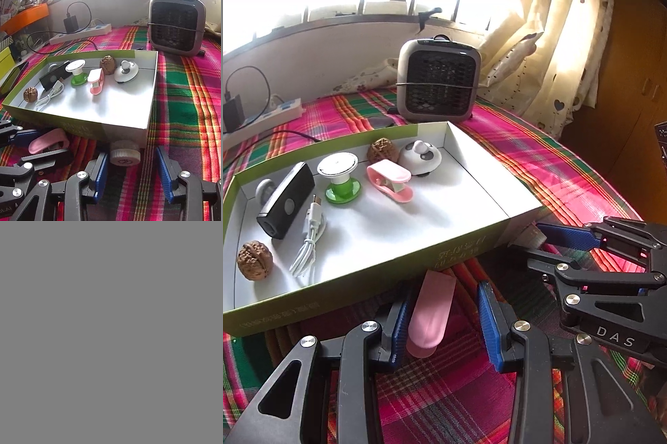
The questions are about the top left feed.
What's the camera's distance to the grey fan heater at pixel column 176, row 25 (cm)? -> approx. 19.2cm
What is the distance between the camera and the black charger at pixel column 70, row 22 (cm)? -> approx. 40.9cm
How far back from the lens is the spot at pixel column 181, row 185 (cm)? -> approx. 6.4cm
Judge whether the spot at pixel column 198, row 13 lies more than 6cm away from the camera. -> yes
